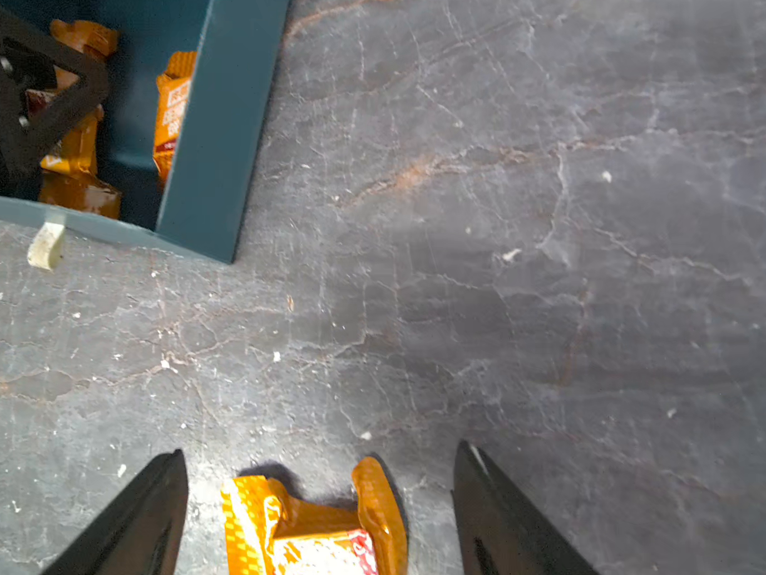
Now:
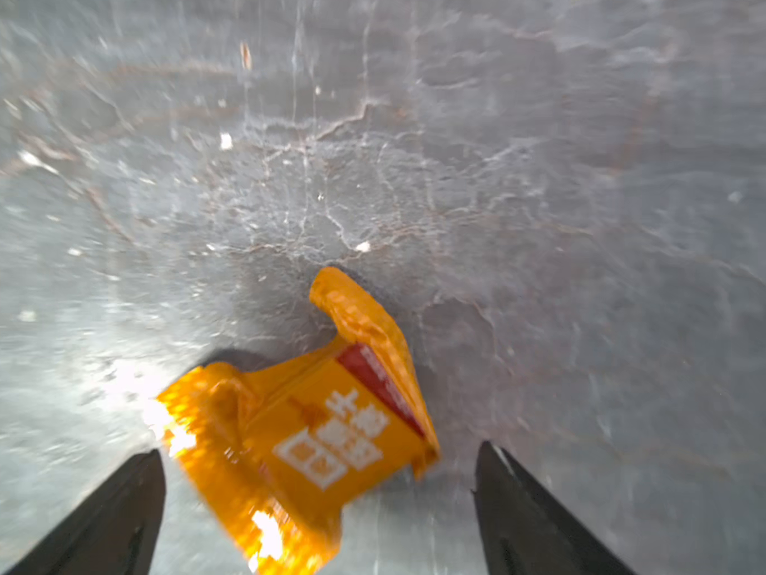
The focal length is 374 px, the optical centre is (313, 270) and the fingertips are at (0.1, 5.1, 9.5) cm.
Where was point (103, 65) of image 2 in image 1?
[209, 308]
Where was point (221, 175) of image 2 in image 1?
[272, 378]
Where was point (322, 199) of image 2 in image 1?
[337, 399]
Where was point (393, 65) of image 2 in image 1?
[383, 308]
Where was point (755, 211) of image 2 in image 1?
[693, 426]
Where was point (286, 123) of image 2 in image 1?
[314, 345]
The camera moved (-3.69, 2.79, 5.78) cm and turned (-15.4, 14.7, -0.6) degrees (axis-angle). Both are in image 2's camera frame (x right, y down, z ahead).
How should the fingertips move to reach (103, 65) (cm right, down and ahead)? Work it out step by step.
Match in image 1: (209, 308)
Lens distortion: small, but non-square pixels can throw off triangulation
Depth by eye ≈ 11.9 cm
Right of the camera ≈ -6.7 cm
Down from the camera ≈ -6.1 cm
From the fingertips = (right, down, depth) − fingertips = (-6.7, -6.1, 11.9) − (0.1, 5.1, 9.5) = (-6.8, -11.2, 2.4) cm
Would the fingertips close on that exact spot? no
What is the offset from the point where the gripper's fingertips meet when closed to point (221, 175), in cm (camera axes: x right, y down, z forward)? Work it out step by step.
Match in image 1: (272, 378)
Lens distortion: small, but non-square pixels can throw off triangulation
Depth by eye ≈ 11.9 cm
Right of the camera ≈ -2.9 cm
Down from the camera ≈ -2.8 cm
From the fingertips = (right, down, depth) − fingertips = (-2.9, -2.8, 11.9) − (0.1, 5.1, 9.5) = (-3.0, -7.9, 2.4) cm
Would the fingertips close on that exact spot? no
